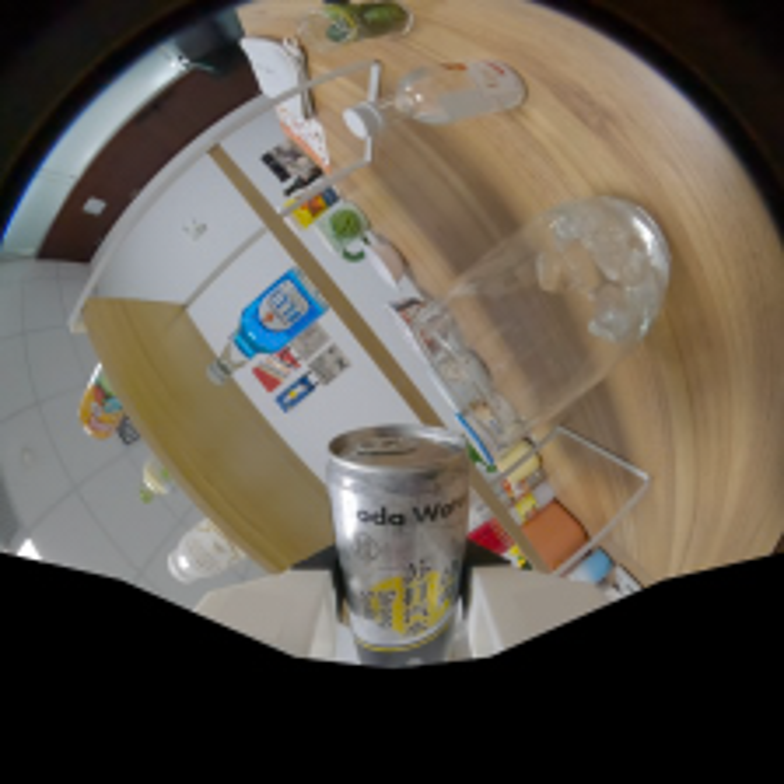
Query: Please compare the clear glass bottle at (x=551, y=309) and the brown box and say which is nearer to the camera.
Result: The clear glass bottle is the nearer one.
